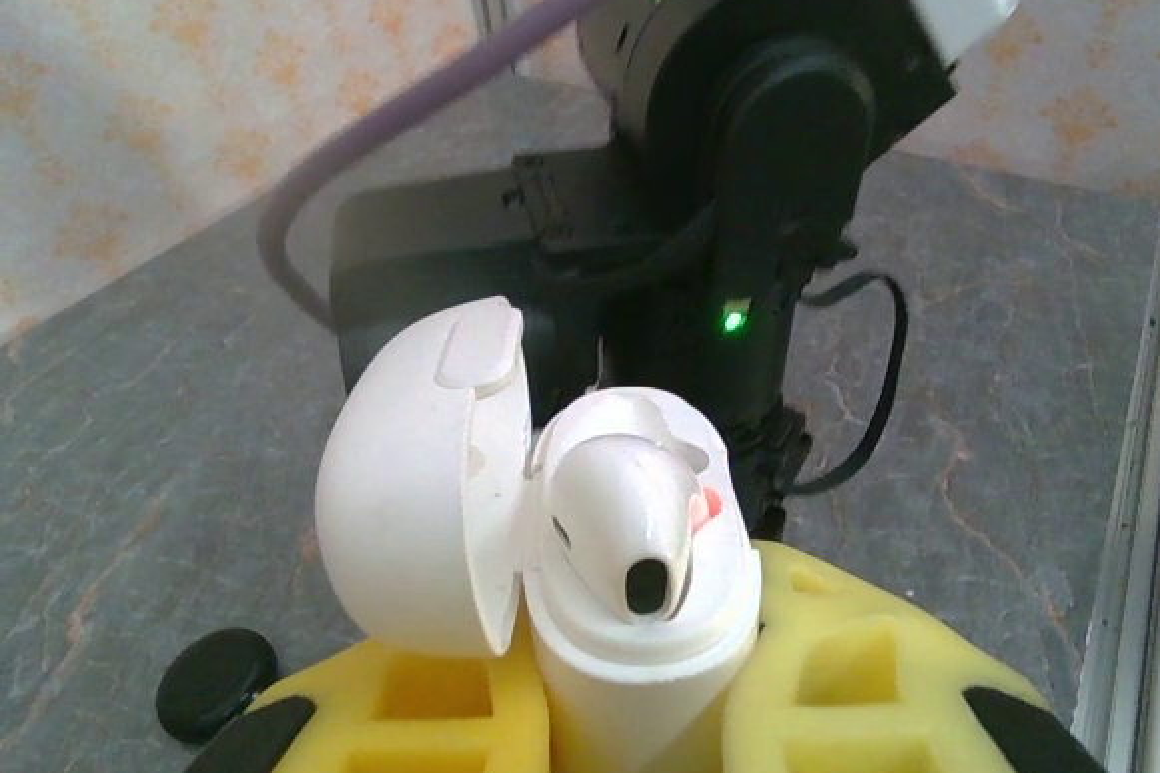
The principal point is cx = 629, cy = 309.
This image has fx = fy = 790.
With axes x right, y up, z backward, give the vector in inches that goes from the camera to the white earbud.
[0.0, -0.6, -2.5]
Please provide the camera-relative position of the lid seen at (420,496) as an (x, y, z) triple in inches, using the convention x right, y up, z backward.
[-0.6, -0.5, -2.3]
